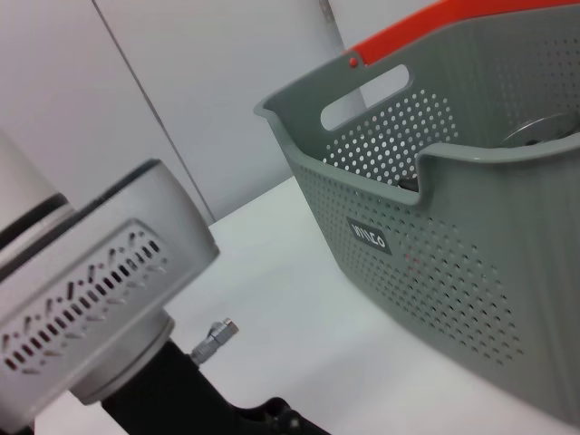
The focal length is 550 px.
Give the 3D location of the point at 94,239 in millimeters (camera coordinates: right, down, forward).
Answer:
(-79, 8, 218)

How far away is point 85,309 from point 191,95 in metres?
0.633

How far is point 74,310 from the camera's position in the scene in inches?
8.58

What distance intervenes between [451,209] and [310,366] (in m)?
0.233

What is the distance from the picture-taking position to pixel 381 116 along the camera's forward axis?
0.587 meters

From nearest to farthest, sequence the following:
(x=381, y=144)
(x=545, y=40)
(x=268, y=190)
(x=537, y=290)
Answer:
1. (x=537, y=290)
2. (x=545, y=40)
3. (x=381, y=144)
4. (x=268, y=190)

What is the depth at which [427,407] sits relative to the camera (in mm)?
386

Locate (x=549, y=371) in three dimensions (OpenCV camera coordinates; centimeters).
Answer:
(14.2, 8.5, 31.0)

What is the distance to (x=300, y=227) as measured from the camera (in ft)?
2.311

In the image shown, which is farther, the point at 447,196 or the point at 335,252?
the point at 335,252

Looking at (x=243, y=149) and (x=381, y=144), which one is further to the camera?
(x=243, y=149)

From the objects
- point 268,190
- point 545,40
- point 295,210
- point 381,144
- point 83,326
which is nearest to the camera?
point 83,326

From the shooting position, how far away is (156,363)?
0.254 meters

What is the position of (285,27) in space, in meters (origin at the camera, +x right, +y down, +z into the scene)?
(-0.016, -0.291, 0.838)

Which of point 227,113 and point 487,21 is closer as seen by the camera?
point 487,21

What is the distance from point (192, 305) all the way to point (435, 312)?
0.343 meters

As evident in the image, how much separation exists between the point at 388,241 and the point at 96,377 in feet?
0.707

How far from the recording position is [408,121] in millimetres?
597

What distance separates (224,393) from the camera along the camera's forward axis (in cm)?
48.9

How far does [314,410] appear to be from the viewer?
426mm

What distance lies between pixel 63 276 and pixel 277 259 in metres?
0.449

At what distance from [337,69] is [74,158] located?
0.409 m

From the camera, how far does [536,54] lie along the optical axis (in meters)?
0.512
